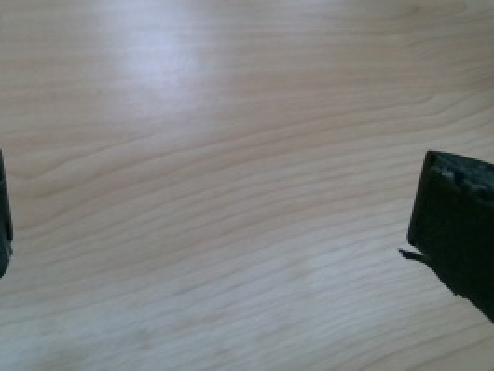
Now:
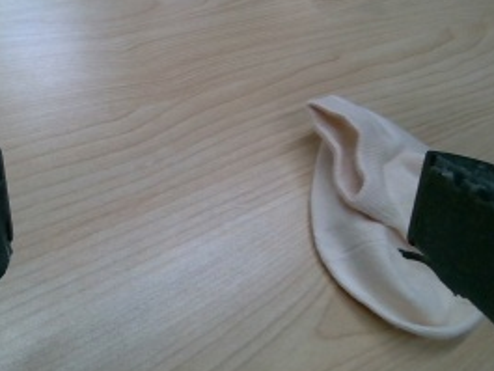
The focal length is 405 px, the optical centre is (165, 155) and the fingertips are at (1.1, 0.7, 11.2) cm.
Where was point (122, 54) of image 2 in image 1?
[403, 50]
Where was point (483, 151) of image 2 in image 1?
out of view
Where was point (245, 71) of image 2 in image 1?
out of view
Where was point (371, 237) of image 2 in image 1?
out of view
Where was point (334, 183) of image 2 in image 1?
out of view
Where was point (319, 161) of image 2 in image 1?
out of view
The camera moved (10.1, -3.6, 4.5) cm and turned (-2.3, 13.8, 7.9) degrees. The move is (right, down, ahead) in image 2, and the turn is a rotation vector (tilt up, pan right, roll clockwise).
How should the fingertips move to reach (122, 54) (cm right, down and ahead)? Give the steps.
Match in image 1: (403, 50)
Lens distortion: small
Corrected for the turn = (403, 50) rotated by (2.3, -13.8, -7.9) degrees = (273, 21)
Disparity in x = 273 - 122 = 151 px
Pixels from centre = 273 - 165 = 108 px
Depth = (focal length * move right - pixels from centre * move ahead) / disparity = (405 * 10.1 - 108 * 4.5) / 151 = (4090.5 - 486) / 151 = 3604.5 / 151 = 23.9 cm
Right of the camera = (x - centre x) * depth / focal length = (122 - 165) * 23.9 / 405 = -2.5 cm
Down from the camera = (y - centre y) * depth / focal length = (54 - 155) * 23.9 / 405 = -6.0 cm
Offset = (right, down, depth) - fingertips = (-2.5, -6.0, 23.9) - (1.1, 0.7, 11.2) = (-3.6, -6.7, 12.7) cm
Between the fingers? no
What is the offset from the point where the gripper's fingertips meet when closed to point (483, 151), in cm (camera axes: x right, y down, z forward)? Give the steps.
Match in image 1: out of view, so can't triangulate
Estimated depth: about 23.2 cm
Right of the camera: about 18.4 cm
Down from the camera: about -0.2 cm
Offset = (right, down, depth) - fingertips = (18.4, -0.2, 23.2) - (1.1, 0.7, 11.2) = (17.3, -0.9, 12.0) cm
Between the fingers? no
